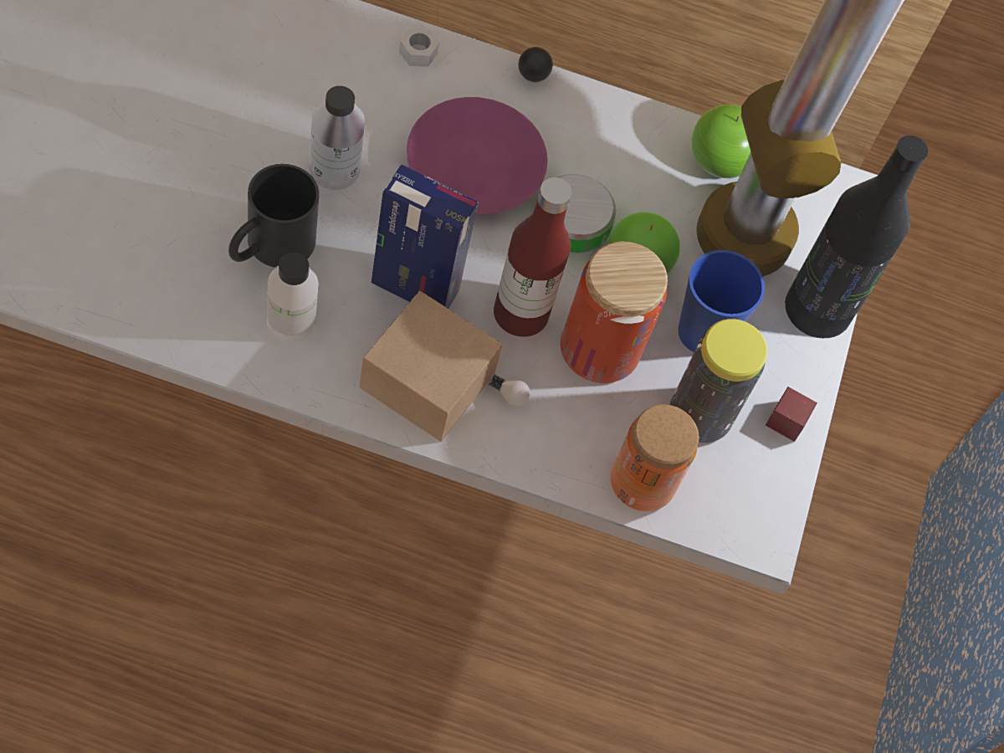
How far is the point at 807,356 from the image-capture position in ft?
6.074

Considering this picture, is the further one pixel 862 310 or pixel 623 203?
pixel 862 310

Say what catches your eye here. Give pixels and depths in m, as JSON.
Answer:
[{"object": "block", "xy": [791, 413], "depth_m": 1.774}]

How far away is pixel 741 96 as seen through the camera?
2305 millimetres

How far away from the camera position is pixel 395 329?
1724mm

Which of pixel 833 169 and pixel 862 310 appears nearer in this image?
pixel 833 169

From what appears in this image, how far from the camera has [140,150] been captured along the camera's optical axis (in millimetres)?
1861

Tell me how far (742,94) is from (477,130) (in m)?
0.523

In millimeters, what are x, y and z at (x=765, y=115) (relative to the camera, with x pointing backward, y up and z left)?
(-1726, 262, -265)

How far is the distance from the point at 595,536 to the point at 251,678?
0.516 meters

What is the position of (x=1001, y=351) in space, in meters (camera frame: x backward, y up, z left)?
(-2.652, 0.038, -0.771)

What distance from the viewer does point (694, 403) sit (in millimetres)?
1723

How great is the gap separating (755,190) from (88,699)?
108.9 centimetres

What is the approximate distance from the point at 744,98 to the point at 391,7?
19.67 inches

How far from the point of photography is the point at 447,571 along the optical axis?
2.361 metres

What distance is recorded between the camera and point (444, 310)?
5.713 ft

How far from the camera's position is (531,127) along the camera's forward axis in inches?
75.47

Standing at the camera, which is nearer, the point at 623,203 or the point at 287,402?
the point at 287,402
